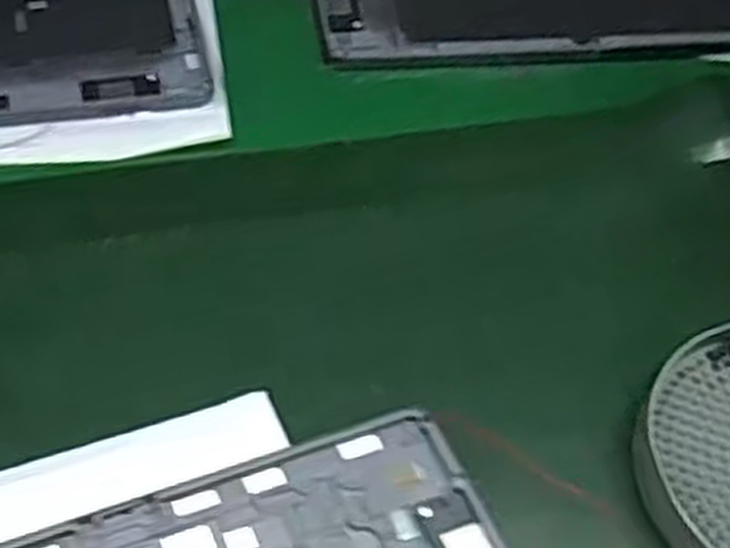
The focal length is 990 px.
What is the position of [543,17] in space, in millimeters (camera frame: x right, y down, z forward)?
(86, -128, 533)

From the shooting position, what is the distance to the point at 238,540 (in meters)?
0.329

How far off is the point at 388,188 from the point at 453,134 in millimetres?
52

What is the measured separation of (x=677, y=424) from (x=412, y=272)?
110 mm

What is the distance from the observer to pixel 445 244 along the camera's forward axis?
0.424 m

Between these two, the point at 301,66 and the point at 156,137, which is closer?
the point at 156,137

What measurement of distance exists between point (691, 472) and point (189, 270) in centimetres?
19.4

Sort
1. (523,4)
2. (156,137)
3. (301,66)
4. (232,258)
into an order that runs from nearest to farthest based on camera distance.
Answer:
(232,258) → (156,137) → (301,66) → (523,4)

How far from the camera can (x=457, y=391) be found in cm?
37.8

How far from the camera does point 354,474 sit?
1.149ft

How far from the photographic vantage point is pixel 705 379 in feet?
1.286

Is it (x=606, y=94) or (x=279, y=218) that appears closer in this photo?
(x=279, y=218)

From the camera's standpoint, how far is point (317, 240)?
409 mm

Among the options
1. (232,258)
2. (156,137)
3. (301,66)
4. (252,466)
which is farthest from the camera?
(301,66)

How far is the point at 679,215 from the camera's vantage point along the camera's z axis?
459 mm

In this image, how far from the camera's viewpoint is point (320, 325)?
0.386 m

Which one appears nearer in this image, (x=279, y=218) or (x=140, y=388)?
(x=140, y=388)

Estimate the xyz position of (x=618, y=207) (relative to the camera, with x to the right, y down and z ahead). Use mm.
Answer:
(104, -28, 456)

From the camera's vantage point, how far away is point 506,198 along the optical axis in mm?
449

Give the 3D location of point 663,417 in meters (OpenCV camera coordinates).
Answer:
(0.103, 0.052, 0.379)

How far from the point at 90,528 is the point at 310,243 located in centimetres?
14.8

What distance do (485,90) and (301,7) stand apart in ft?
0.340

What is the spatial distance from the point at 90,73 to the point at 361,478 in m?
0.242
